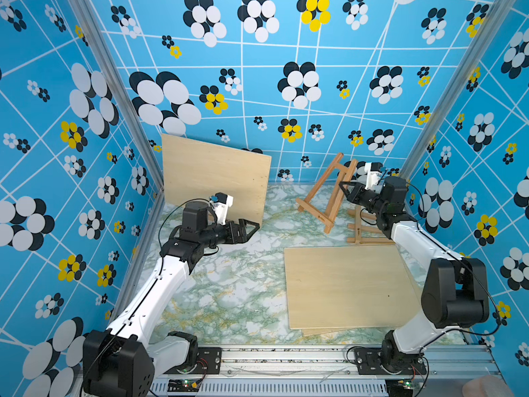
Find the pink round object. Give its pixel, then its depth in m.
(483, 388), 0.696 m
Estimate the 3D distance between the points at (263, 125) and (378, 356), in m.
0.909
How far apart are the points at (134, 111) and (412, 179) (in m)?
1.247
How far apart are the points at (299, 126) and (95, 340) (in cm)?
93.5
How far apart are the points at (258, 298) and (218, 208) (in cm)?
38.2
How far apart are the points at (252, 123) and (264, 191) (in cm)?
31.1
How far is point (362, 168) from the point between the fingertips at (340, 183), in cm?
9.7
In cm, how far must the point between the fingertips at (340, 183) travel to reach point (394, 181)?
20.5
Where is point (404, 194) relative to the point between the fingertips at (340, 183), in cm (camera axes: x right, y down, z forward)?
11.3, 4.6, -20.0
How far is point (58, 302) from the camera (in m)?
0.664
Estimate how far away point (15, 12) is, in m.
0.538
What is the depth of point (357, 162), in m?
0.849
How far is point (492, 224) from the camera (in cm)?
76.7
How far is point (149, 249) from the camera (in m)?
1.012
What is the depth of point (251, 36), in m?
0.795
